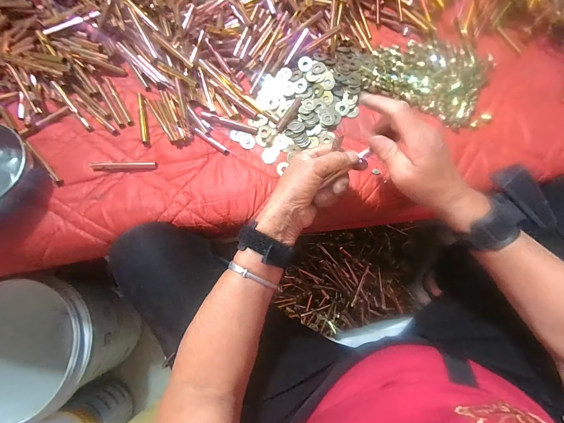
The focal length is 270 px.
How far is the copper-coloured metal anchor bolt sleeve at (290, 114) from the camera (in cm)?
40.2
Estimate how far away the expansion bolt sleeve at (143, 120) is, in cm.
40.8
